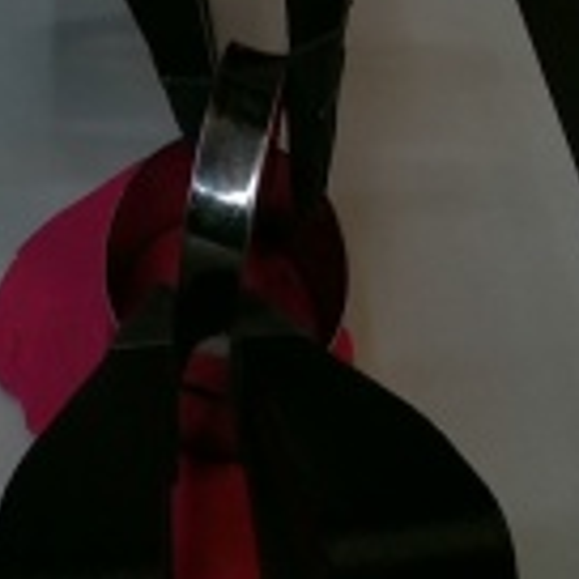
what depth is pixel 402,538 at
Roughly 0.078 m
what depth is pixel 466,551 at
Roughly 0.077 m
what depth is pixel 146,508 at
Roughly 0.082 m
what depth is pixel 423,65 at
Roughly 0.228 m
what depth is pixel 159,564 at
Roughly 0.074 m
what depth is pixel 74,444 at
Roughly 0.094 m
